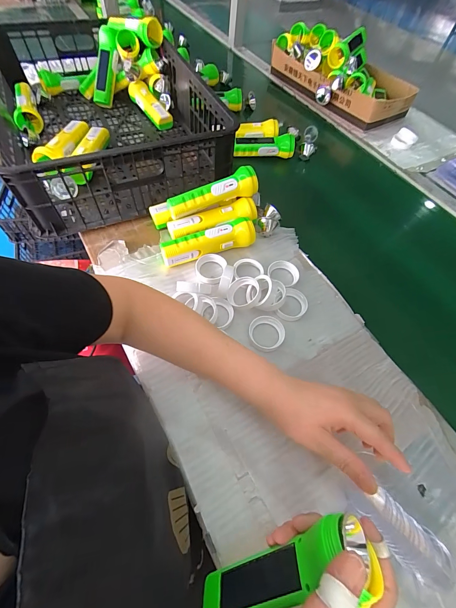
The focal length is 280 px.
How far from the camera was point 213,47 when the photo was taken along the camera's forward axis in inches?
32.37

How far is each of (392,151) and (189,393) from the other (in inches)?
26.52

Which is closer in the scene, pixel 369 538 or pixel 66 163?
pixel 369 538

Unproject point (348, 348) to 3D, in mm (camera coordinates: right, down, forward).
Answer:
(176, 65, 409)

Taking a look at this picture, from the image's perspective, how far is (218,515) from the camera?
1.019ft

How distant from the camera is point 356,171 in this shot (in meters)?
0.699

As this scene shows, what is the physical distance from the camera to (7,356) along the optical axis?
17.2cm

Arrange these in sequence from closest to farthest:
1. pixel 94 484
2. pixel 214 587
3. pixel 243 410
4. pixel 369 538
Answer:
pixel 94 484, pixel 369 538, pixel 214 587, pixel 243 410

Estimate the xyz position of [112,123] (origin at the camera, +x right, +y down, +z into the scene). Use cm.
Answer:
(-26.0, -40.5, 63.0)

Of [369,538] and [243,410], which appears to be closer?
[369,538]

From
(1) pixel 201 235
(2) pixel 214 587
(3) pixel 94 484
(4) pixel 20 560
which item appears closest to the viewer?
(4) pixel 20 560

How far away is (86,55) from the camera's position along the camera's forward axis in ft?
2.006

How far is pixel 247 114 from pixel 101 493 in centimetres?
82.9

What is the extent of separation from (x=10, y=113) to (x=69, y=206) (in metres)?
0.227

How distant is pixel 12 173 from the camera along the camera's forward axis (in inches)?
14.52

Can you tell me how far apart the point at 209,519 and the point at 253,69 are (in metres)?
1.062

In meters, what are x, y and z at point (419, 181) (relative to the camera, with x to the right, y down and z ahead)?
(0.407, -0.260, 0.595)

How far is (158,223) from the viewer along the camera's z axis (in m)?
0.500

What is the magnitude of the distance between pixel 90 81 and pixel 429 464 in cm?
93.9

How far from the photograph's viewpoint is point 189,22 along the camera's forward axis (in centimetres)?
87.7

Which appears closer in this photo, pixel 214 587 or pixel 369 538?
pixel 369 538

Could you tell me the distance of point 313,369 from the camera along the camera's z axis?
1.294 ft

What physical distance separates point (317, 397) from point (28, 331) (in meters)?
0.254
